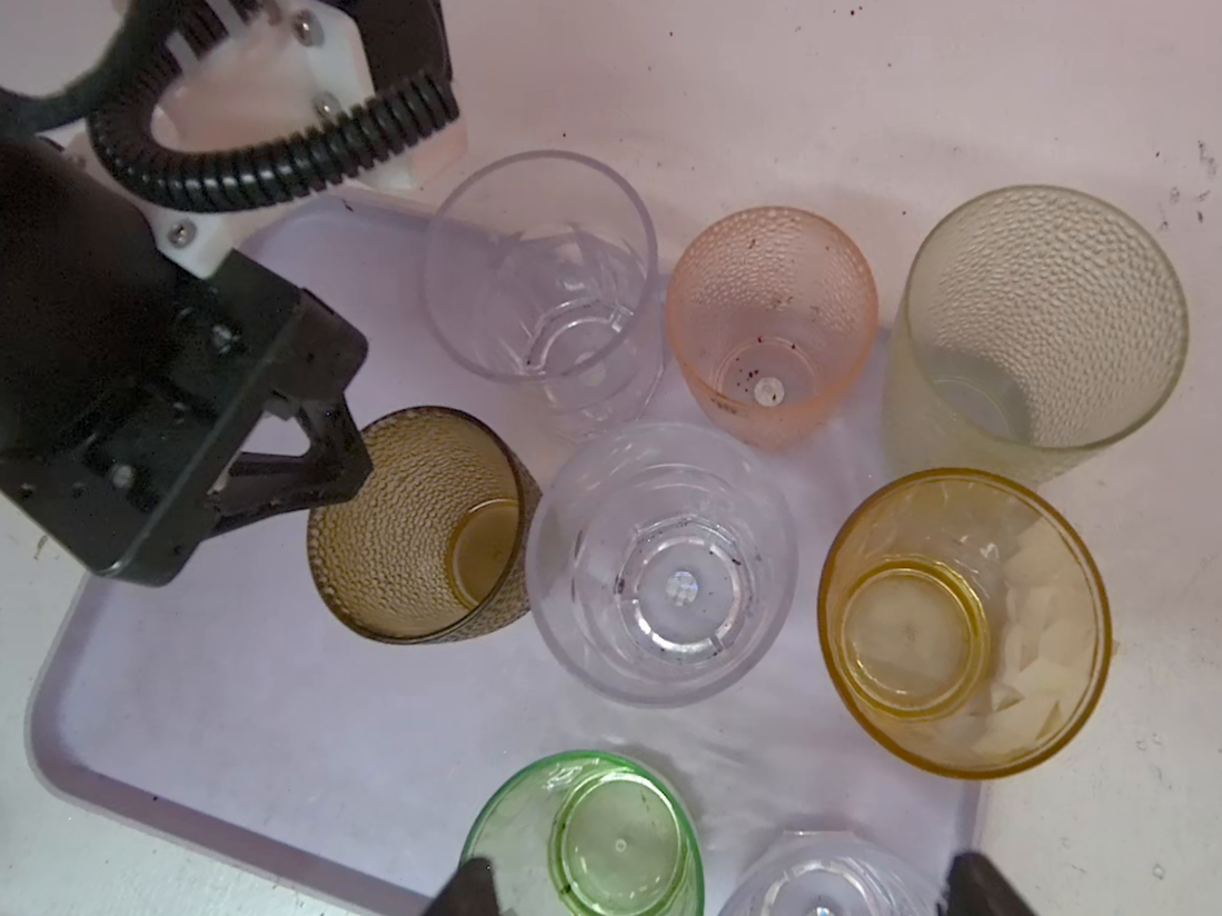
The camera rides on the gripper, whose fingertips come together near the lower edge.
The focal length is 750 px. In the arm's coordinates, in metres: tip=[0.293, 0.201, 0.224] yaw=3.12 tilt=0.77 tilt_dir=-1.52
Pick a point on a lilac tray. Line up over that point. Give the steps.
Lilac tray: at (319, 754)
Where the gripper would land: (740, 778)
Error right in the picture ≈ -0.172 m
Error up in the picture ≈ 0.008 m
Picture right, in the arm's axes = (cos(yaw), sin(yaw)) = (cos(3.12), sin(3.12)) = (-1.000, 0.022)
Picture up, in the arm's axes = (-sin(yaw), cos(yaw)) = (-0.022, -1.000)
Move = error right · picture right + error up · picture up = -0.172 · (-1.000, 0.022) + 0.008 · (-0.022, -1.000) = (0.172, -0.012) m
Goal = tip + move = (0.293, 0.201) + (0.172, -0.012) = (0.465, 0.189) m
Length of the move = √(0.172² + (-0.012)²) = 0.172 m
Lined up to begin with (within 0.02 m)? 0.172 ≥ 0.02, so no
